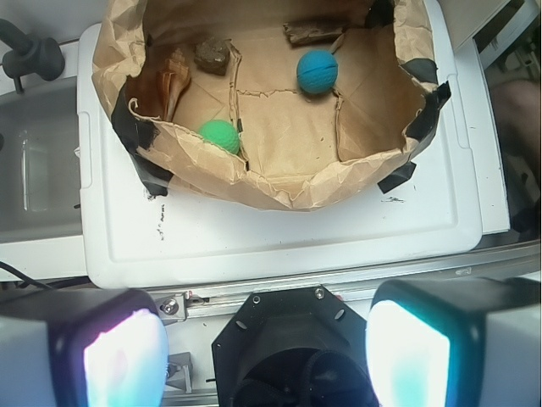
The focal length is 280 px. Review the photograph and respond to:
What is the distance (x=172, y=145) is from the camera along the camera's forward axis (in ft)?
0.560

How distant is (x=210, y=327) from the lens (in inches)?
11.35

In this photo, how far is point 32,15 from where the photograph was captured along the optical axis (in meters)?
0.278

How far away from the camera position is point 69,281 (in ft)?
0.985

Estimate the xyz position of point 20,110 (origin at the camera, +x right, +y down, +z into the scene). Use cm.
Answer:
(-30.0, -12.2, 32.6)

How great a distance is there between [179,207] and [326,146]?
16.9 cm

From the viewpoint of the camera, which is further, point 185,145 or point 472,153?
point 472,153

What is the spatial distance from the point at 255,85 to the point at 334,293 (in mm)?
237

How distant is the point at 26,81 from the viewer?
0.320 metres

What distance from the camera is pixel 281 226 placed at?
292 mm

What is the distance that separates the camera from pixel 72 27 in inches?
12.25

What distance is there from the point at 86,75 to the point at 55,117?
6.7cm

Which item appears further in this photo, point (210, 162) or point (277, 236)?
point (277, 236)

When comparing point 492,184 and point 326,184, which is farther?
point 492,184

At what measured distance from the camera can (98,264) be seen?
29.3cm

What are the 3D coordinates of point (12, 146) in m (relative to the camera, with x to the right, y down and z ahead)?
(-0.313, -0.078, 0.330)

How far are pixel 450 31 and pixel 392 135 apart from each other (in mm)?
148

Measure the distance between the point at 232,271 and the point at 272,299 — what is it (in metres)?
0.049

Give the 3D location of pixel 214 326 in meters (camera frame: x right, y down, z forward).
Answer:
(-0.045, 0.123, 0.288)

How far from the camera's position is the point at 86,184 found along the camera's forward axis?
0.984 feet

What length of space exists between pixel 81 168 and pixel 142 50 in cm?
16.8
